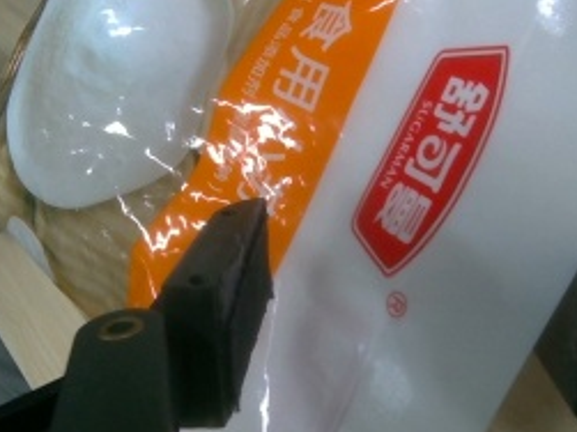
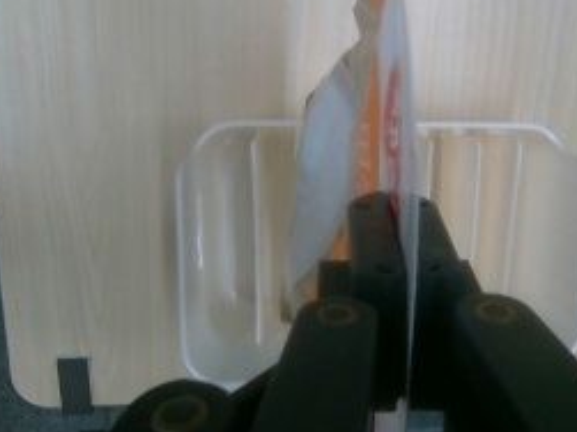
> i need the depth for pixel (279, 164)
33.7 cm
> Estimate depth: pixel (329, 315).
7.3 cm
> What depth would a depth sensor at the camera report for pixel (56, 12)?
31.8 cm
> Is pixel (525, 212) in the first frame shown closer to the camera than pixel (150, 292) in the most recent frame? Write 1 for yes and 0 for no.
1
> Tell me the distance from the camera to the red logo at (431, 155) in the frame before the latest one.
9.8 cm
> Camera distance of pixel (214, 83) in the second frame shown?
33.0 cm
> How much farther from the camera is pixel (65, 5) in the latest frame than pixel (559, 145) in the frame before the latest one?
23.6 cm
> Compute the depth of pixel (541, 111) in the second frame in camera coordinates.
33.8 cm
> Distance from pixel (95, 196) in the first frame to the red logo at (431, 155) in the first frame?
9.5 cm
